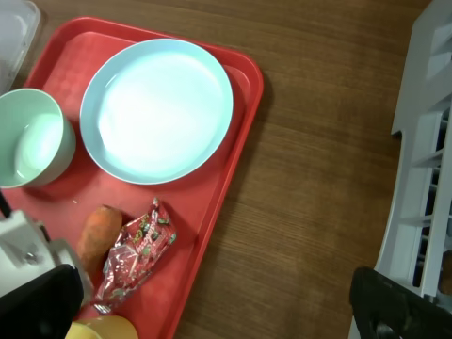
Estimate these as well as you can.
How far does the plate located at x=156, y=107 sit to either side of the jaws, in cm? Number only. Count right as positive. -7.2
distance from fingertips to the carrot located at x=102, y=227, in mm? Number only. 246
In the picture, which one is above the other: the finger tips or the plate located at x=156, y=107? the plate located at x=156, y=107
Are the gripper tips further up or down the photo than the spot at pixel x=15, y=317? up
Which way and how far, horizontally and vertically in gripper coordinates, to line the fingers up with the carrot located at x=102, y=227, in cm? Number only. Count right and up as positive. (-11.5, -11.3)
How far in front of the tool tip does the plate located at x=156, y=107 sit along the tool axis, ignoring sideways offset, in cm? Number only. 30.1
